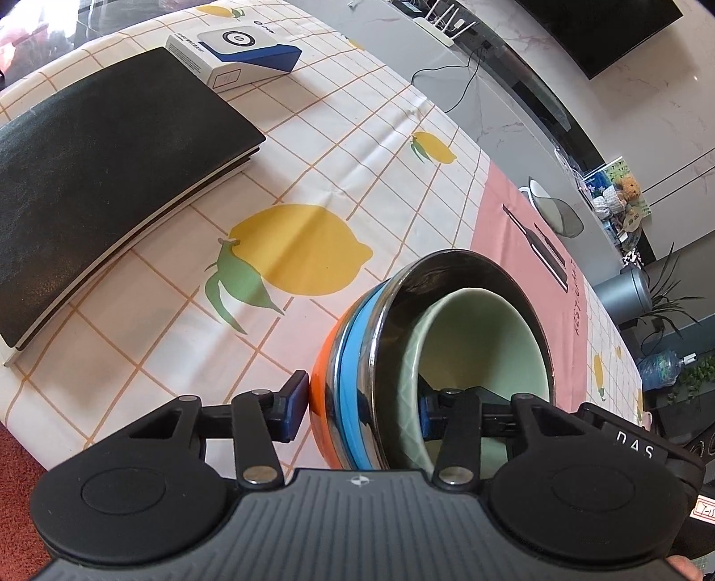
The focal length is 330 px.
* **the point at (x=369, y=101)/the point at (x=553, y=80) farther from lens:** the point at (x=553, y=80)
* **the point at (x=131, y=271) depth value:** 155 mm
* **the point at (x=210, y=65) observed depth:** 195 mm
* **relative depth the point at (x=523, y=166) wrt the point at (x=422, y=238):** 996 mm
* **lens-to-point at (x=199, y=368) distance:** 160 mm
* **straight-line distance the point at (x=369, y=101) to the point at (x=422, y=238):** 188 mm
